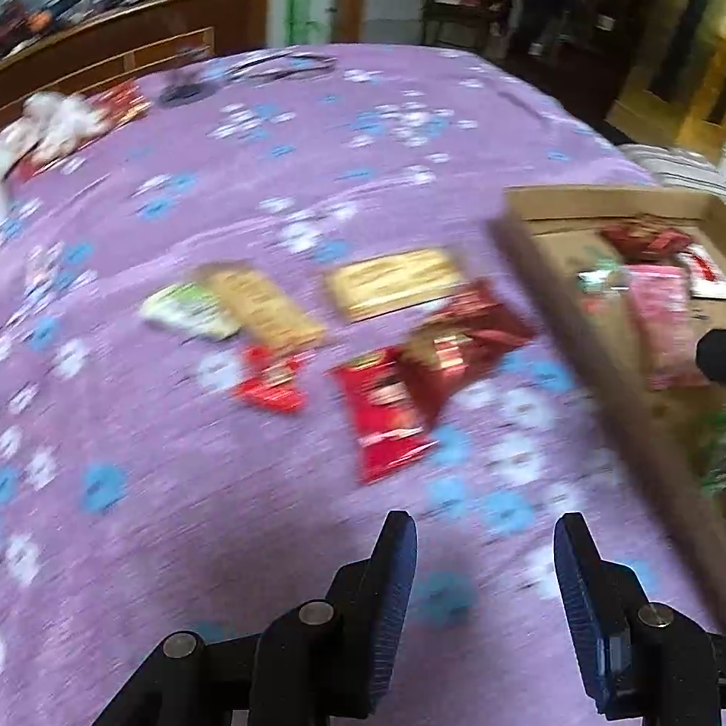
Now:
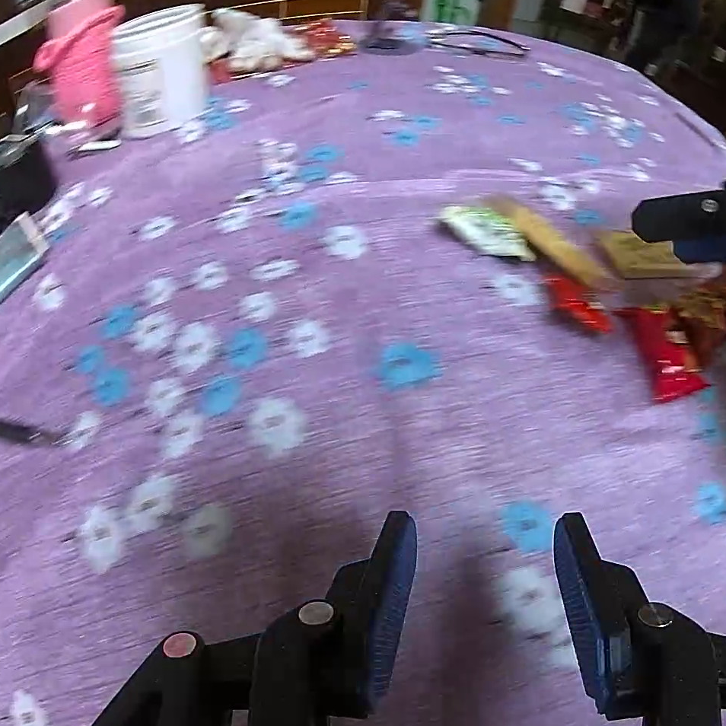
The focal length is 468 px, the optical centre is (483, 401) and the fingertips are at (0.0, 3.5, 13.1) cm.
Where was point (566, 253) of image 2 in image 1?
[261, 317]
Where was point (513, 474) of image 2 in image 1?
[193, 593]
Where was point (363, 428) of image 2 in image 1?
[73, 556]
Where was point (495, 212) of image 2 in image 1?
[197, 287]
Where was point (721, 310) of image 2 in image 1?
[453, 343]
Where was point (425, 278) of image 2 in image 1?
[129, 383]
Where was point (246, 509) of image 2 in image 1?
[12, 634]
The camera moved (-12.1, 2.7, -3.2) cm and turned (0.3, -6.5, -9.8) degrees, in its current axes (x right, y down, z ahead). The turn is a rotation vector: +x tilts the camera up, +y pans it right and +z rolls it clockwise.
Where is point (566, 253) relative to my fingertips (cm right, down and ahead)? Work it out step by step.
Same point in image 1: (261, 317)
Lens distortion: too large to triangulate
Estimated depth ~ 24.5 cm
Right of the camera ~ 4.6 cm
Down from the camera ~ -8.2 cm
Offset = (right, down, depth) - fingertips = (4.6, -8.2, 24.5) - (0.0, 3.5, 13.1) = (4.6, -11.7, 11.4) cm
Would closing now pinch that exact spot? no
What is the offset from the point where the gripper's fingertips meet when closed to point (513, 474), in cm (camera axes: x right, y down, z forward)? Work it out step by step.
Same point in image 1: (193, 593)
Lens distortion: too large to triangulate
Estimated depth ~ 19.1 cm
Right of the camera = (x - centre x) * depth / focal length = (513 - 483) * 19.1 / 468 = 1.2 cm
Down from the camera = (y - centre y) * depth / focal length = (474 - 401) * 19.1 / 468 = 3.0 cm
Offset = (right, down, depth) - fingertips = (1.2, 3.0, 19.1) - (0.0, 3.5, 13.1) = (1.2, -0.5, 6.0) cm
Would closing now pinch that exact spot? no
